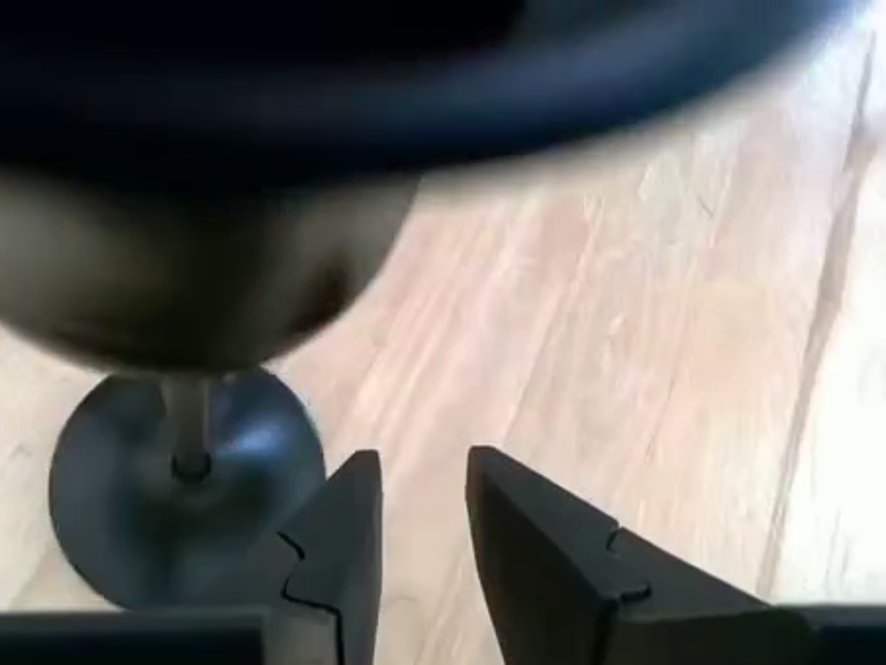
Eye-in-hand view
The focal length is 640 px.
**Question:** What lateral offset separates the black candle stick holder @ (183,479) from the gripper's fingertips, in cm? Leave out the unit. Count right as positive.
**Answer:** -5.2

**Question:** Along the gripper's pointing direction, would the black candle stick holder @ (183,479) lie beyond a 2 centimeters advance?
**Answer:** yes

